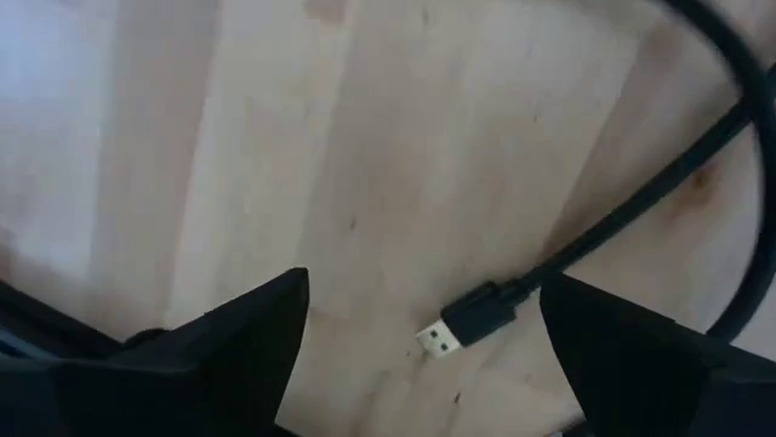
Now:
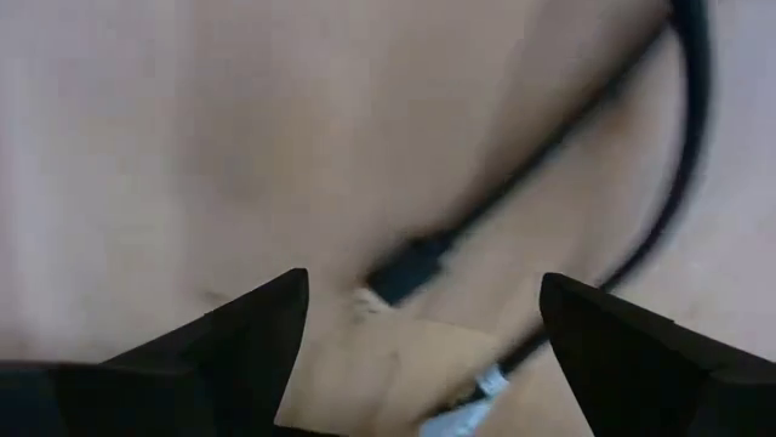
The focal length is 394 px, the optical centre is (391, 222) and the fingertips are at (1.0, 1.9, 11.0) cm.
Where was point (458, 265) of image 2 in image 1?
[531, 313]
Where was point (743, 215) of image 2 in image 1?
out of view
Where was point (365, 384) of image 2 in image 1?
[425, 424]
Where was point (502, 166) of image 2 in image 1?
[581, 223]
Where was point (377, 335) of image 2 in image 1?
[444, 374]
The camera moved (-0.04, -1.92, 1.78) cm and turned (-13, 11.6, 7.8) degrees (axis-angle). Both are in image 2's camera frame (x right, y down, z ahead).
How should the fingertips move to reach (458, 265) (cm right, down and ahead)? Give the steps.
In image 1: (531, 313)
Lens distortion: small
Corrected for the turn = (531, 313) rotated by (13, -11.6, -7.8) degrees = (448, 207)
Shift in y = 207 - 265 = -58 px
Pixels from centre = 207 - 222 = -15 px
Depth = (focal length * move down - pixels from centre * move ahead) / shift = (394 * (-1.92) - (-15) * 1.78) / (-58) = (-756.48 - (-26.7)) / (-58) = -729.78 / (-58) = 12.6 cm
Right of the camera = (x - centre x) * depth / focal length = (458 - 391) * 12.6 / 394 = 2.1 cm
Down from the camera = (y - centre y) * depth / focal length = (265 - 222) * 12.6 / 394 = 1.4 cm
Offset = (right, down, depth) - fingertips = (2.1, 1.4, 12.6) - (1.0, 1.9, 11.0) = (1.1, -0.5, 1.6) cm
Is that point where the fingertips would close? no
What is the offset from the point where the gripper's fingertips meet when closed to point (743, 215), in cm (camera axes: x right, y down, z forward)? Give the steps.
In image 1: out of view, so can't triangulate
Depth by eye ~ 12.2 cm
Right of the camera ~ 11.1 cm
Down from the camera ~ -0.2 cm
Offset = (right, down, depth) - fingertips = (11.1, -0.2, 12.2) - (1.0, 1.9, 11.0) = (10.1, -2.1, 1.2) cm
Is that point where the fingertips would close? no
